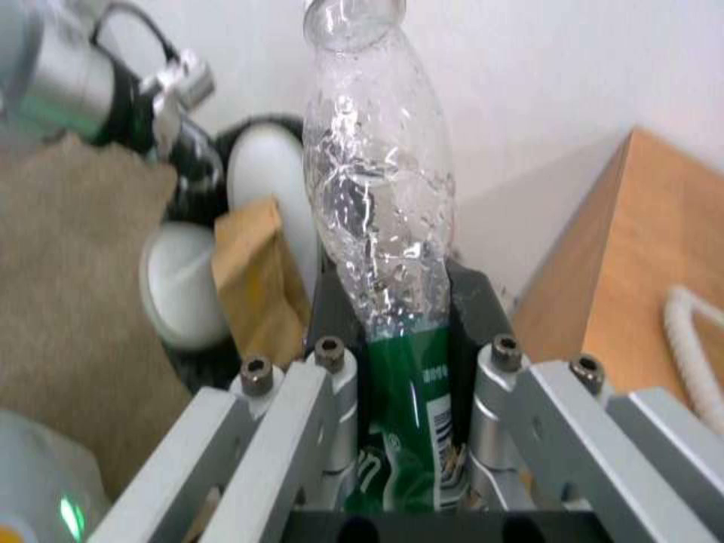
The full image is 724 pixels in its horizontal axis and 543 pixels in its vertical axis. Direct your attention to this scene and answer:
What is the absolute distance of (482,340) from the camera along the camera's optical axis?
0.10 m

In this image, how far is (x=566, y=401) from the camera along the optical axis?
6.9 cm

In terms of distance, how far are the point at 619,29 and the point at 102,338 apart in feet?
2.64

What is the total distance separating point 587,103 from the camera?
389 mm

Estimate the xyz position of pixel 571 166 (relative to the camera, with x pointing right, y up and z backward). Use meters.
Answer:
(0.246, 0.094, -0.430)

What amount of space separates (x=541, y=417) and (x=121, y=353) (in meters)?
0.74

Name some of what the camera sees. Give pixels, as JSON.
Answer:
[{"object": "crinkly plastic bottle", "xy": [381, 227]}]

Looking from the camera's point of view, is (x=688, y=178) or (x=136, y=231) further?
(x=136, y=231)

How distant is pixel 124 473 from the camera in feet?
1.83

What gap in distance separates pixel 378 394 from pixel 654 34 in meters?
0.39

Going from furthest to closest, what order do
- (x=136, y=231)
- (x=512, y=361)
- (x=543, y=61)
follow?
(x=136, y=231)
(x=543, y=61)
(x=512, y=361)

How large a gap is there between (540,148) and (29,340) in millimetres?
811

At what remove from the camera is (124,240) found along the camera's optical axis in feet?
2.38

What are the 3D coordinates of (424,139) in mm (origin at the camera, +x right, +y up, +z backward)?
(19, 31, -114)

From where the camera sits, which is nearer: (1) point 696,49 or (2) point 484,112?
(1) point 696,49

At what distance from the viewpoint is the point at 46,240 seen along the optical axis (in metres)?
0.68

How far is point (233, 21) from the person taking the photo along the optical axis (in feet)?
2.02

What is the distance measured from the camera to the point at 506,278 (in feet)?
1.88
